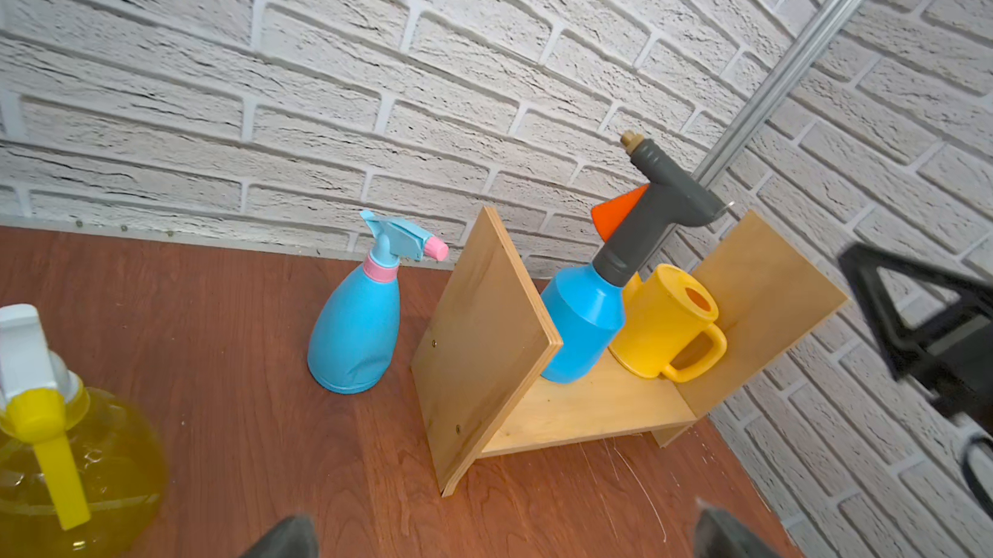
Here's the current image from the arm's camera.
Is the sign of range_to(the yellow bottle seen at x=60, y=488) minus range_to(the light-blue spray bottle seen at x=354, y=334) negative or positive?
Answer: negative
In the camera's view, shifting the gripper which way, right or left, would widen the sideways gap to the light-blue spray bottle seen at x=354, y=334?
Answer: right
